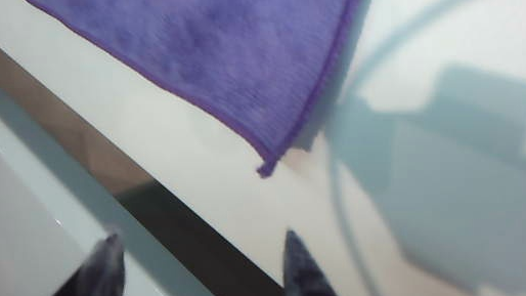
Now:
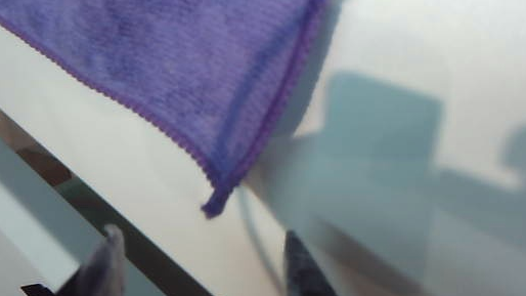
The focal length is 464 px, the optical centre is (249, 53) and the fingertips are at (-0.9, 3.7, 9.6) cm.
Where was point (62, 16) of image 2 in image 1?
[147, 33]
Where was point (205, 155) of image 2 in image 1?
[257, 137]
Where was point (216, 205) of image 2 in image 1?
[268, 168]
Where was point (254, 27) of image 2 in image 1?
[299, 37]
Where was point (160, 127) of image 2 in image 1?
[220, 119]
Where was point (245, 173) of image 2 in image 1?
[290, 144]
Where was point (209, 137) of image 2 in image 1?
[260, 124]
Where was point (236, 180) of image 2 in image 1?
[284, 149]
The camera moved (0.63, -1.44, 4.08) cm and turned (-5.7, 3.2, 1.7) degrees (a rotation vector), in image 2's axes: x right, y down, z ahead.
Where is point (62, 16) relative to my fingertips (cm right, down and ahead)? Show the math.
In image 1: (147, 33)
Lens distortion: small
Without the rotation = (147, 33) rotated by (5.7, -3.2, -1.7) degrees = (117, -11)
Parallax in x = 117 - 62 = 55 px
Pixels from centre = 117 - 249 = -132 px
Depth = (focal length * move right - pixels from centre * move ahead) / parallax = (464 * 0.63 - (-132) * 4.08) / 55 = (292.32 - (-538.56)) / 55 = 830.88 / 55 = 15.1 cm
Right of the camera = (x - centre x) * depth / focal length = (62 - 249) * 15.1 / 464 = -6.1 cm
Down from the camera = (y - centre y) * depth / focal length = (16 - 53) * 15.1 / 464 = -1.2 cm
Offset = (right, down, depth) - fingertips = (-6.1, -1.2, 15.1) - (-0.9, 3.7, 9.6) = (-5.2, -4.9, 5.5) cm
Between the fingers? no
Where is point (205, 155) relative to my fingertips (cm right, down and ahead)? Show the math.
In image 1: (257, 137)
Lens distortion: small
Without the rotation = (257, 137) rotated by (5.7, -3.2, -1.7) degrees = (233, 90)
Parallax in y = 90 - 155 = -65 px
Pixels from centre = 90 - 53 = 37 px
Depth = (focal length * move down - pixels from centre * move ahead) / parallax = (464 * (-1.44) - 37 * 4.08) / (-65) = (-668.16 - 150.96) / (-65) = -819.12 / (-65) = 12.6 cm
Right of the camera = (x - centre x) * depth / focal length = (205 - 249) * 12.6 / 464 = -1.2 cm
Down from the camera = (y - centre y) * depth / focal length = (155 - 53) * 12.6 / 464 = 2.8 cm
Offset = (right, down, depth) - fingertips = (-1.2, 2.8, 12.6) - (-0.9, 3.7, 9.6) = (-0.3, -0.9, 3.0) cm
Between the fingers? no
